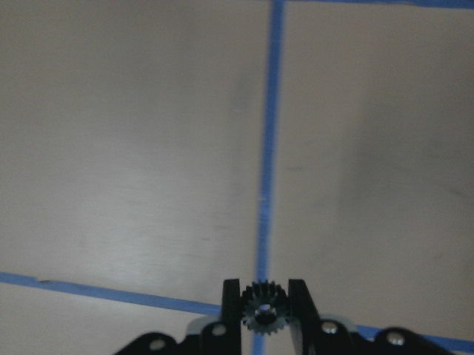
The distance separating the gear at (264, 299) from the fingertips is 10 millimeters.
